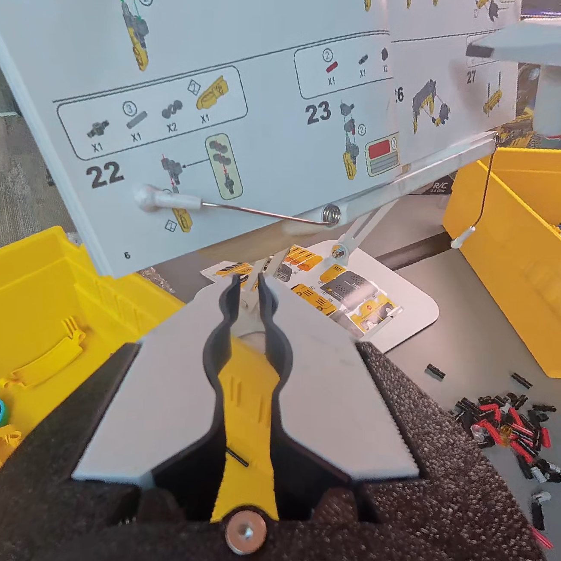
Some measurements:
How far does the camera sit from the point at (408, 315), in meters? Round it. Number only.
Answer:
0.37
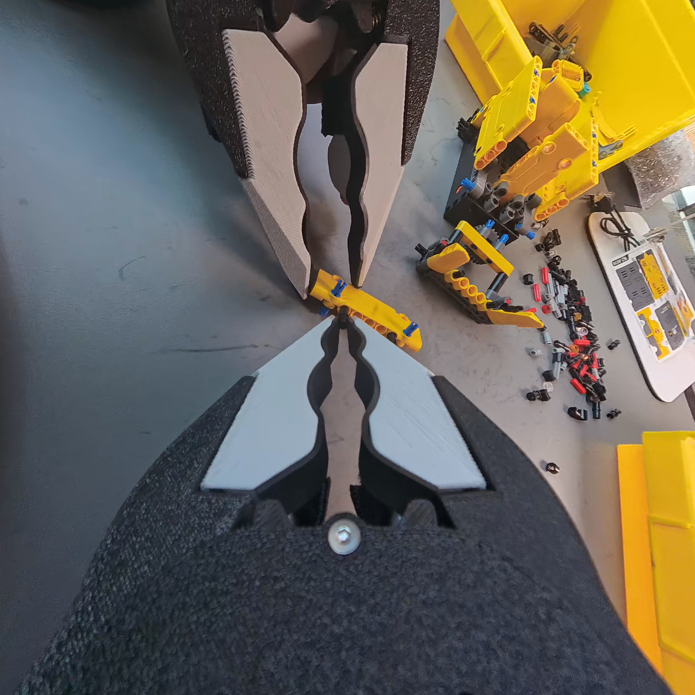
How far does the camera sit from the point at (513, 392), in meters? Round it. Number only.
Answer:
0.22
